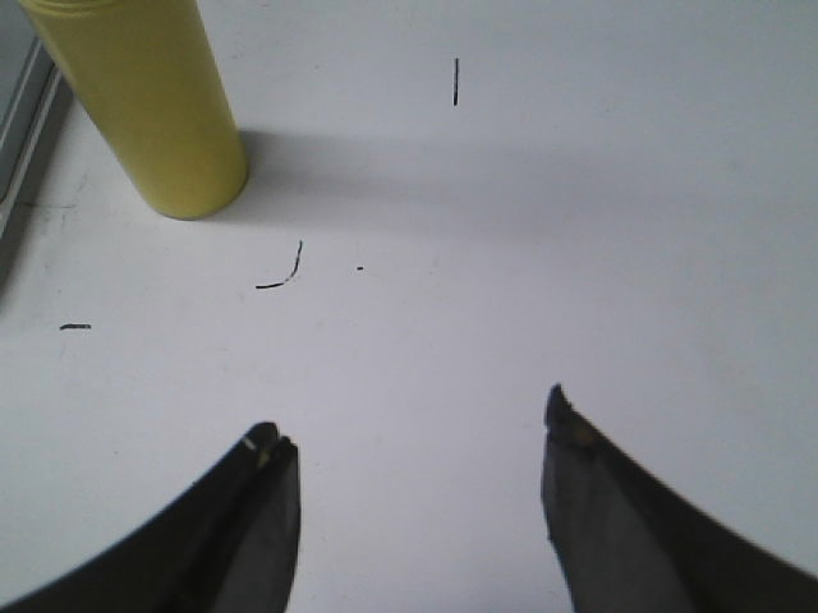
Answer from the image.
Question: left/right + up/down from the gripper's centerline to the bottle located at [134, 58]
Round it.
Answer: 11 centimeters left / 7 centimeters up

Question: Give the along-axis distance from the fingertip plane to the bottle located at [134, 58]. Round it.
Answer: about 17 centimeters

